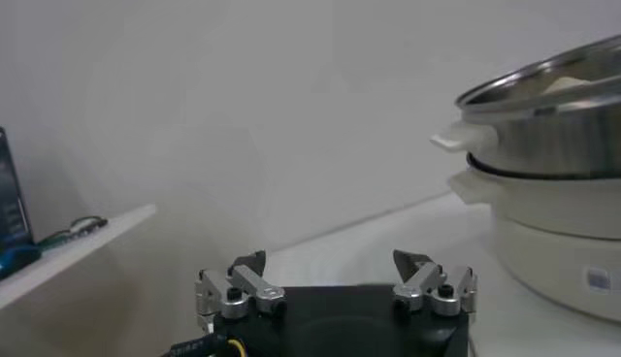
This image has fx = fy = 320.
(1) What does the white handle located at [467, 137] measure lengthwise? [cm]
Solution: 6.9 cm, roughly.
